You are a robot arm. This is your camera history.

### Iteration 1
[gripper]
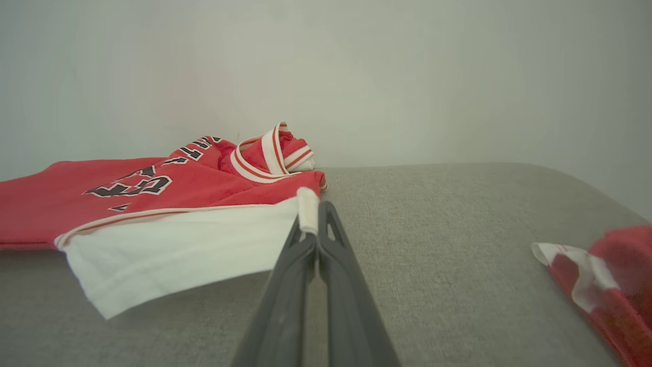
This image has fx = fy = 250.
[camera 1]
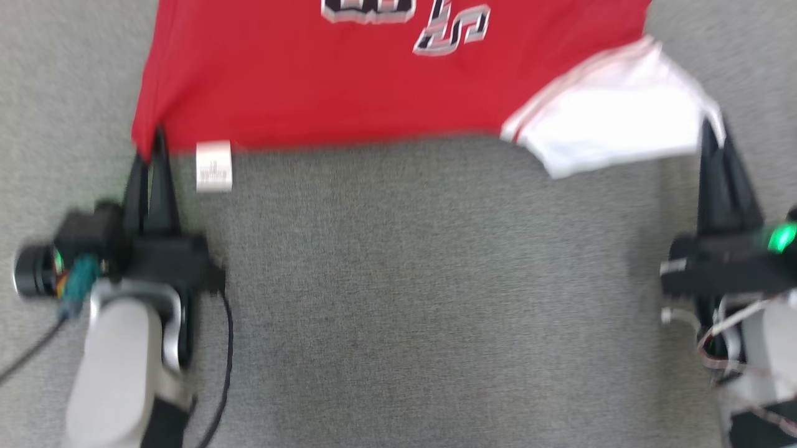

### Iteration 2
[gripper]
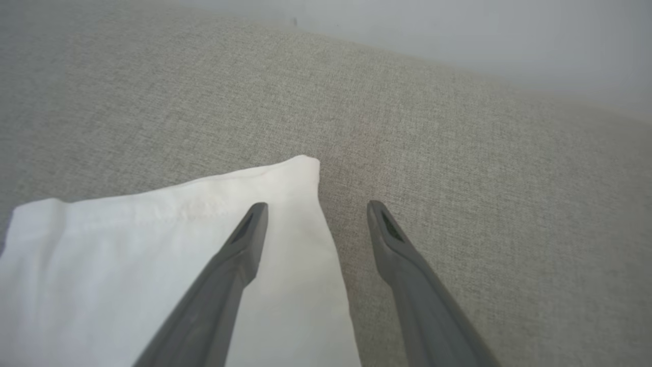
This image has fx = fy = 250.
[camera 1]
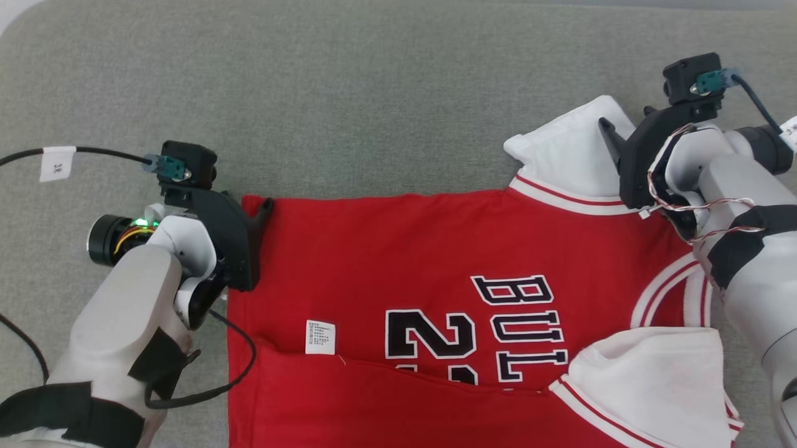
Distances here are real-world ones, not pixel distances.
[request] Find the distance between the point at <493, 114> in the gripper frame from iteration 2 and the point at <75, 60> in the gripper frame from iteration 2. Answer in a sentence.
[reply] The actual distance between the point at <493, 114> in the gripper frame from iteration 2 and the point at <75, 60> in the gripper frame from iteration 2 is close to 0.258 metres.
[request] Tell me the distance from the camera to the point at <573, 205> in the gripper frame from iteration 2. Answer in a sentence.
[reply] The z-distance from the camera to the point at <573, 205> in the gripper frame from iteration 2 is 0.119 metres.
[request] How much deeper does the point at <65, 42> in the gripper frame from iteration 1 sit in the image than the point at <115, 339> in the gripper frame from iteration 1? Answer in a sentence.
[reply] From the camera, the point at <65, 42> in the gripper frame from iteration 1 is more distant than the point at <115, 339> in the gripper frame from iteration 1 by 0.276 metres.
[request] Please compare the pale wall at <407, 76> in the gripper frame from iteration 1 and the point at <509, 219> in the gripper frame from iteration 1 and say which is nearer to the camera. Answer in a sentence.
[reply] Comparing the pale wall at <407, 76> in the gripper frame from iteration 1 and the point at <509, 219> in the gripper frame from iteration 1, the smaller distance from the camera belongs to the point at <509, 219> in the gripper frame from iteration 1.
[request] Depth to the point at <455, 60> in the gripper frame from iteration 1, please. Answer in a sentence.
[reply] Along the camera's viewing axis, the point at <455, 60> in the gripper frame from iteration 1 is 0.390 metres out.
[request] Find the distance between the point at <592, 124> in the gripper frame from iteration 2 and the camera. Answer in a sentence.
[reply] The point at <592, 124> in the gripper frame from iteration 2 lies at roughly 0.146 metres from the camera.
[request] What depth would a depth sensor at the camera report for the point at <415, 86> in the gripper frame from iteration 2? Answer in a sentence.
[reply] The depth of the point at <415, 86> in the gripper frame from iteration 2 is 0.150 metres.
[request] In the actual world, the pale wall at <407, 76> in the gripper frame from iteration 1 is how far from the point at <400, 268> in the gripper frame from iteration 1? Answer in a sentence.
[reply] The direct distance between the pale wall at <407, 76> in the gripper frame from iteration 1 and the point at <400, 268> in the gripper frame from iteration 1 works out to 0.360 metres.
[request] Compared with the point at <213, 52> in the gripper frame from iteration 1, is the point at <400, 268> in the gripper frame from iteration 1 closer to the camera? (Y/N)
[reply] Y.
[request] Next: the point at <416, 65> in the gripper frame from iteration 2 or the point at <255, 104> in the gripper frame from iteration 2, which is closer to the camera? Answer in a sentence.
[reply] Comparing the point at <416, 65> in the gripper frame from iteration 2 with the point at <255, 104> in the gripper frame from iteration 2, the nearer to the camera is the point at <255, 104> in the gripper frame from iteration 2.
